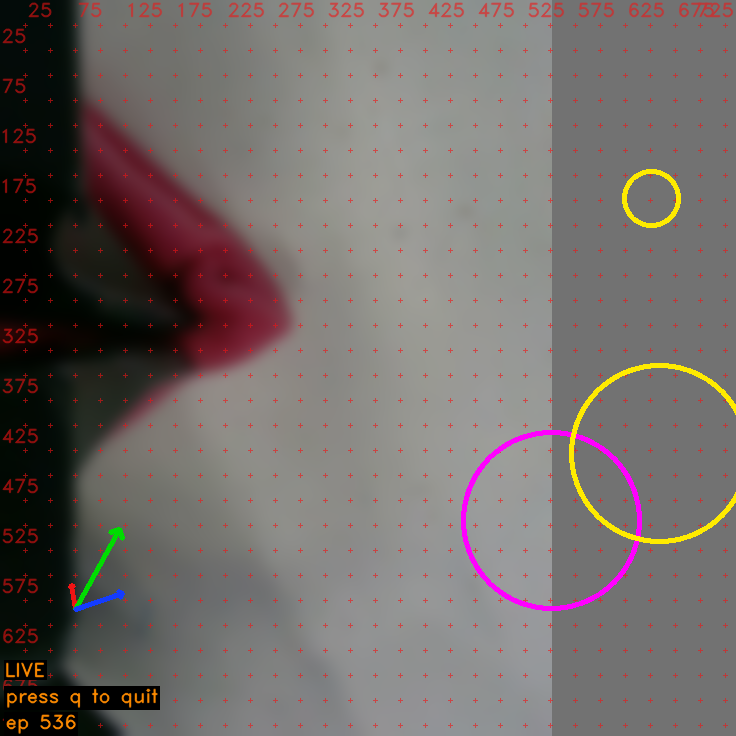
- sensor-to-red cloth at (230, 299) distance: 13 cm
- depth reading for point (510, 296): 16 cm
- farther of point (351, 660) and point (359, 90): Point (351, 660)
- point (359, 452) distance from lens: 18 cm
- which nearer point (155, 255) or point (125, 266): Point (125, 266)
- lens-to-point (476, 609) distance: 22 cm
